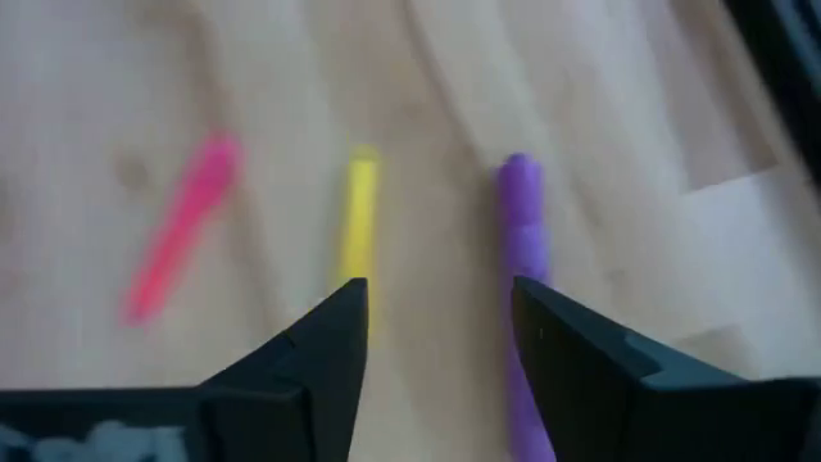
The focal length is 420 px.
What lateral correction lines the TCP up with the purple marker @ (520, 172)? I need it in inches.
Right: 1.3 in
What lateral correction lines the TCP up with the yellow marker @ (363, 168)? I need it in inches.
Left: 1.2 in
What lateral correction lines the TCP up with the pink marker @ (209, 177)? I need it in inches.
Left: 3.8 in
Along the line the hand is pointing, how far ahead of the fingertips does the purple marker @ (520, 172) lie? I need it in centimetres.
6.9 cm
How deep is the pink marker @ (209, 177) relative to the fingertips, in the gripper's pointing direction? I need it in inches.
3.2 in
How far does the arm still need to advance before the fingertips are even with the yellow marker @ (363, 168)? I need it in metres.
0.079 m
